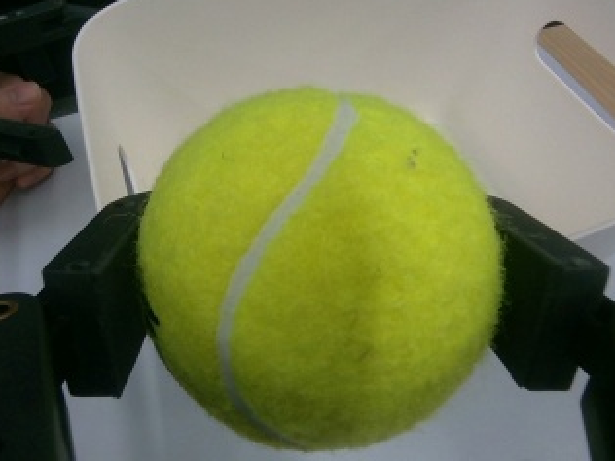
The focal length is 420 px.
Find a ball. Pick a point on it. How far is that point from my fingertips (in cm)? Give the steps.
Where the fingertips would meet: at (307, 252), depth ≈ 11.2 cm
Ball: at (318, 244), depth ≈ 6.1 cm
Forward = object depth − fingertip depth = 6.1 − 11.2 = -5.1 cm
Right of the fingertips ≈ -0.2 cm
Down from the fingertips ≈ -0.4 cm
Straight-line distance = √(forward² + right² + down²) = √((-5.1)² + (-0.2)² + (-0.4)²) = 5.1 cm
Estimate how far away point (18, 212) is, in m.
0.323
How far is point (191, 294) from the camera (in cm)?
6.5
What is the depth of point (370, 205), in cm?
6.2
